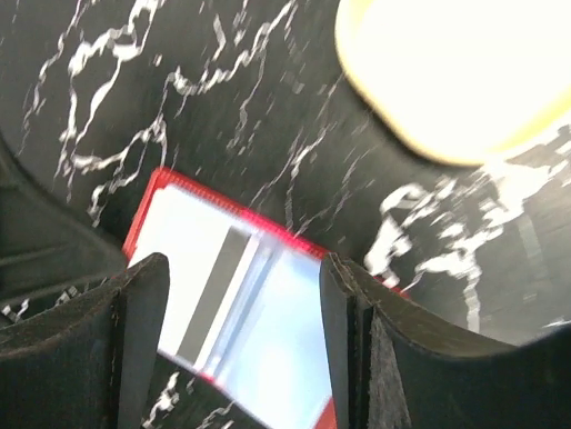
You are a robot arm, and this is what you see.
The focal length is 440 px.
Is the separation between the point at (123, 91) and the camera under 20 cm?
no

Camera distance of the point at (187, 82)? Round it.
25 cm

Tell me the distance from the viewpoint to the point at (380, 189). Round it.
23 cm

